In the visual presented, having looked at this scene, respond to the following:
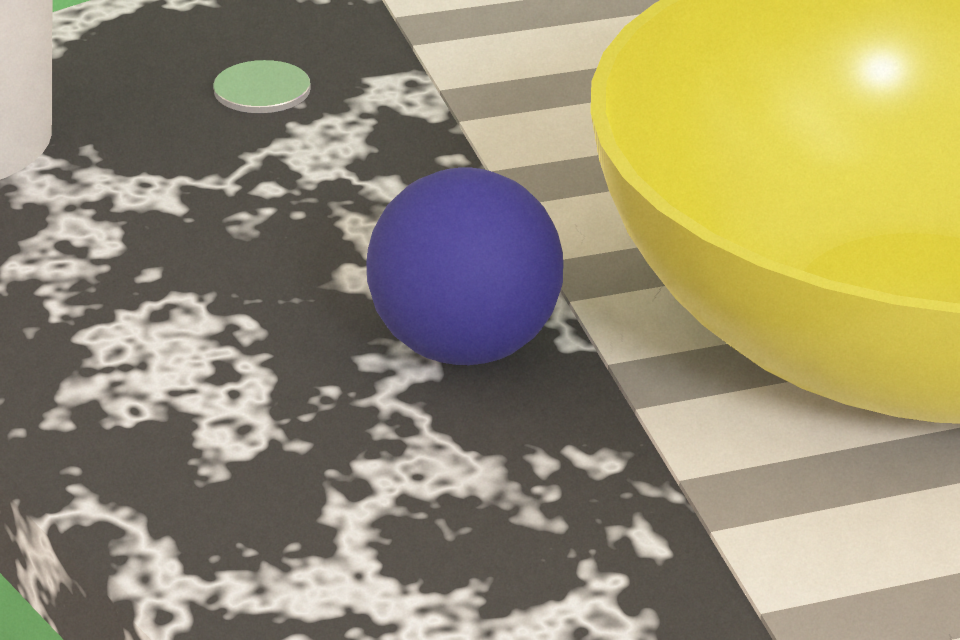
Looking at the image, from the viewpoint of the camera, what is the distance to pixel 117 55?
608mm

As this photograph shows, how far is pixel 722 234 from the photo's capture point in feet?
1.70

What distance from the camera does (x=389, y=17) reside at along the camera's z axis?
2.054 ft

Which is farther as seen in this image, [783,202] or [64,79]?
[64,79]

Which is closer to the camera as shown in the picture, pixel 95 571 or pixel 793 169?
pixel 95 571

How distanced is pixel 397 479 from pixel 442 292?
0.04 metres

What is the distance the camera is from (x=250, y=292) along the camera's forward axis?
0.52 metres

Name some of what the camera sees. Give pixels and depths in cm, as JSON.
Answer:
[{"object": "coin", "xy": [261, 86], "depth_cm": 59.1}]

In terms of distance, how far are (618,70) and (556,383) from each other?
66 millimetres

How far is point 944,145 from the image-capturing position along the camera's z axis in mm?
544

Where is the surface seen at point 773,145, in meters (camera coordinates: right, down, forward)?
(0.065, -0.038, 0.538)

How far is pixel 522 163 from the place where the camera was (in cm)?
56.4

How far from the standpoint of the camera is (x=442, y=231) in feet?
1.56

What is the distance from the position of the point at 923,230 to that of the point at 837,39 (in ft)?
0.16

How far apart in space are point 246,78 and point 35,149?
5.8cm

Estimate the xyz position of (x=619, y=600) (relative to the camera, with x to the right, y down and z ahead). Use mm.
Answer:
(25, 50, 439)

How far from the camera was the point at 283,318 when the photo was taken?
513mm
